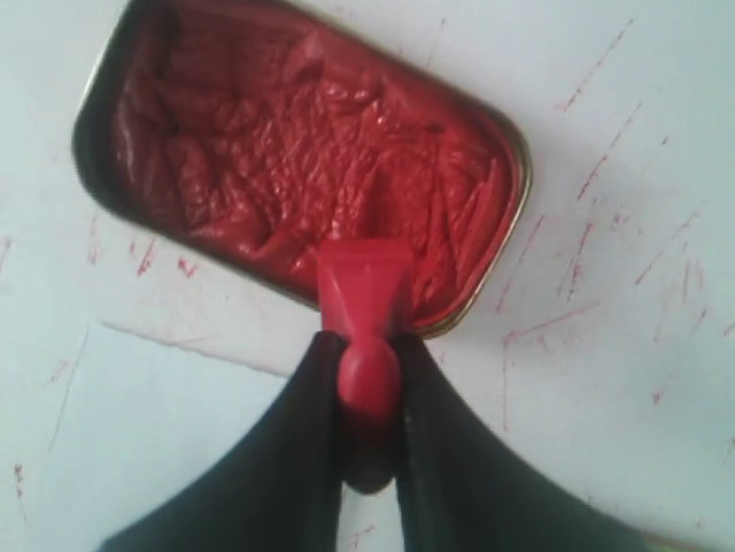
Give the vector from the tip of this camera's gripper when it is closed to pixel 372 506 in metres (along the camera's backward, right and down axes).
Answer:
(-0.087, 0.003, 0.060)

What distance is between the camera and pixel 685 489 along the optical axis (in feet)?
0.710

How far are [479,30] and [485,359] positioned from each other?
0.111 meters

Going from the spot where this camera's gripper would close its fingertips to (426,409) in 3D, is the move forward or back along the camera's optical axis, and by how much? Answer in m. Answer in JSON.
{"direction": "back", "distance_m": 0.031}

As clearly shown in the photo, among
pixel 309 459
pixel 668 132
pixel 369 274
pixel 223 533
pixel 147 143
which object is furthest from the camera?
pixel 668 132

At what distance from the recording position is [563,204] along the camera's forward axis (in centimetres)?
19.4

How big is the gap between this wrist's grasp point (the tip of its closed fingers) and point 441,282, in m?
0.071

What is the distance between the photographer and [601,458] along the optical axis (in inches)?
8.33

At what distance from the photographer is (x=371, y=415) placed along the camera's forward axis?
0.331ft

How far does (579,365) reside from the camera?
0.205 metres

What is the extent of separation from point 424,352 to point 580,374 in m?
0.117

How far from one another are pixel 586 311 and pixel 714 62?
9.3 cm

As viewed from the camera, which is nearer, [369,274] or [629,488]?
[369,274]

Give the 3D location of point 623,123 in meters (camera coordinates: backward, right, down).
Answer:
(-0.191, 0.086, -0.043)

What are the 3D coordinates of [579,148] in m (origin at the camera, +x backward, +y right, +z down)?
(-0.191, 0.072, -0.035)

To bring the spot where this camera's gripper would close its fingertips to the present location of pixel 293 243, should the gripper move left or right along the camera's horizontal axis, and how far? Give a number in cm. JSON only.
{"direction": "left", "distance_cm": 2.2}

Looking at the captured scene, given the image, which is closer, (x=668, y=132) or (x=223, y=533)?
(x=223, y=533)

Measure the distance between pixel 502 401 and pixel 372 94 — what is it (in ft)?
0.382

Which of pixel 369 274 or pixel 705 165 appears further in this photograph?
pixel 705 165

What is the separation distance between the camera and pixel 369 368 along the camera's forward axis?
0.101 metres

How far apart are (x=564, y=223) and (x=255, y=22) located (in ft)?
0.393

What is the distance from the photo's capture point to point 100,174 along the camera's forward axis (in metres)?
0.163

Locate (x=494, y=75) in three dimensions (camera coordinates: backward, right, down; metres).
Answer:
(-0.185, 0.042, -0.058)

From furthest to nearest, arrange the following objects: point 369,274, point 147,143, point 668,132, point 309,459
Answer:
point 668,132 → point 147,143 → point 369,274 → point 309,459

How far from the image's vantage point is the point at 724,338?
0.208 metres

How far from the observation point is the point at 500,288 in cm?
19.7

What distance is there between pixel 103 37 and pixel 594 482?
226 mm
